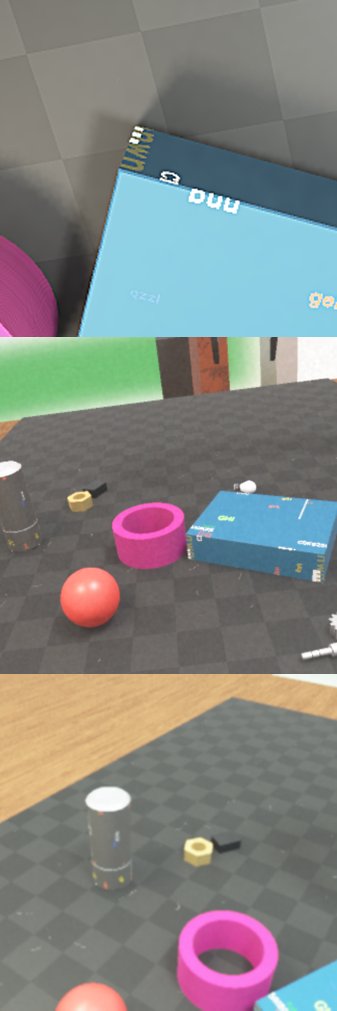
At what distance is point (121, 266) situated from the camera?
1.095 feet

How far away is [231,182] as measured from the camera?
1.072 ft

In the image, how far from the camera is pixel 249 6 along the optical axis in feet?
1.058

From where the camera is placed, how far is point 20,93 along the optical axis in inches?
13.85
